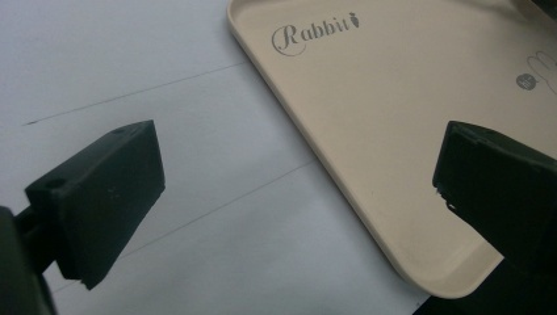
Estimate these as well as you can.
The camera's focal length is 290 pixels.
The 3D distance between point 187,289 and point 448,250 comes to 16.5 cm.
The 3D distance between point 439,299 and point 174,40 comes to 24.7 cm.
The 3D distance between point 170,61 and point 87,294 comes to 14.8 cm.
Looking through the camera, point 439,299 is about 17.1 cm away.
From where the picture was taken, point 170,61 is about 19.9 cm away.
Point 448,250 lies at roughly 18.8 cm from the camera.
